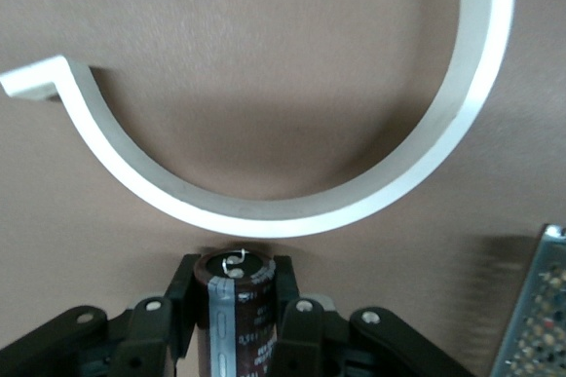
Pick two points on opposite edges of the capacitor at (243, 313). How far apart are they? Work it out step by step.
Real size ≈ 2.6 cm
Edges: (200, 313), (274, 313)
Size in pixels = 274 − 200 = 74 px
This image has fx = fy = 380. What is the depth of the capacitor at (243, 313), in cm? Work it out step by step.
Distance from the camera = focal length × real size ÷ size in pixels = 380 × 2.6 ÷ 74 = 13.4 cm
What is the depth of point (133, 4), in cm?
15.1
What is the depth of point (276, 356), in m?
0.088
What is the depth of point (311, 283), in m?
0.168
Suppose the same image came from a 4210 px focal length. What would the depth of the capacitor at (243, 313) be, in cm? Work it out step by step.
Distance from the camera = focal length × real size ÷ size in pixels = 4210 × 2.6 ÷ 74 = 147.9 cm
